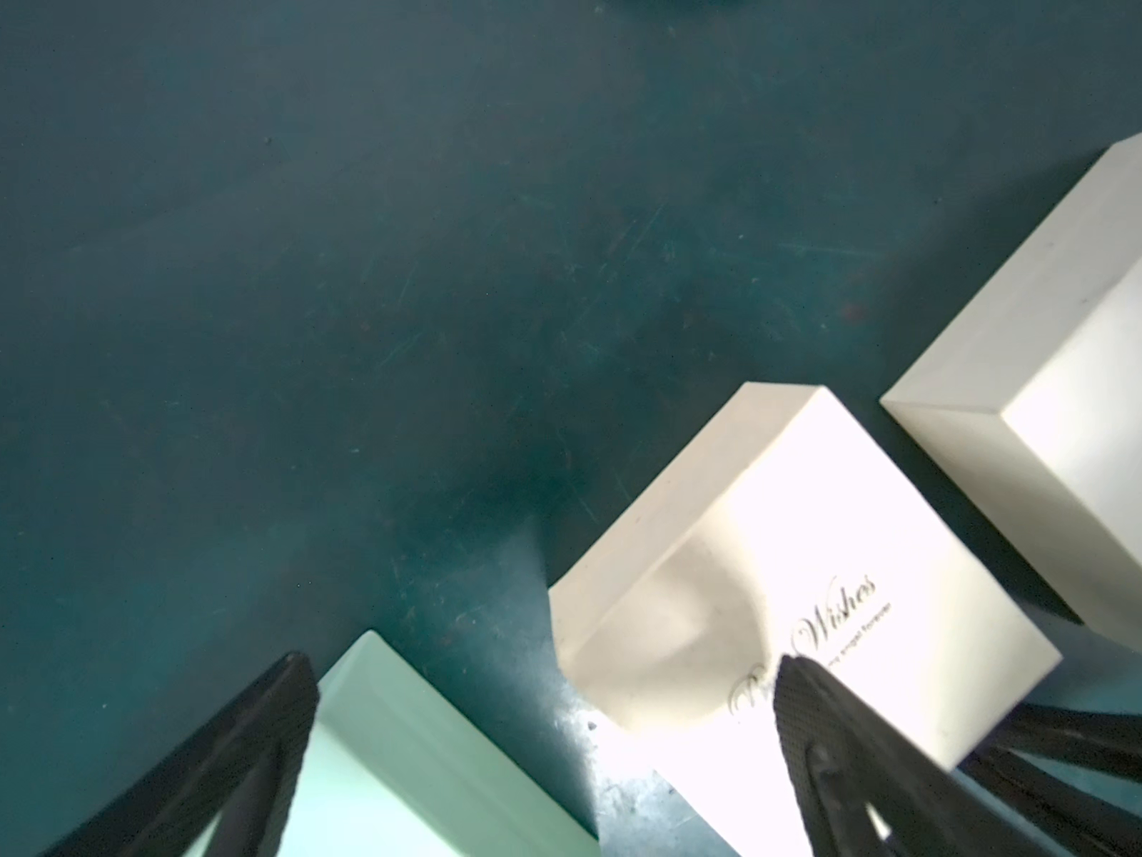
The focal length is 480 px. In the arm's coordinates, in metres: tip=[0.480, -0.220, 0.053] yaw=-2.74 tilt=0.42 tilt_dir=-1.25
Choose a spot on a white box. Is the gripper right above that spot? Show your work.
White box: at (1092, 401)
Where the gripper would land: (549, 665)
Offset right in the picture ≈ 0.113 m
Offset up in the picture ≈ 0.053 m
Picture right, in the arm's axes = (cos(yaw), sin(yaw)) = (cos(-2.74), sin(-2.74)) = (-0.920, -0.391)
Picture up, in the arm's axes = (-sin(yaw), cos(yaw)) = (0.391, -0.920)
Move = offset right × picture right + offset up × picture up = 0.113 × (-0.920, -0.391) + 0.053 × (0.391, -0.920) = (-0.083, -0.093) m
Target = tip + move = (0.480, -0.220) + (-0.083, -0.093) = (0.397, -0.313) m
Length of the move = √((-0.083)² + (-0.093)²) = 0.125 m
Lined up (within 0.02 m)? 0.125 ≥ 0.02, so no
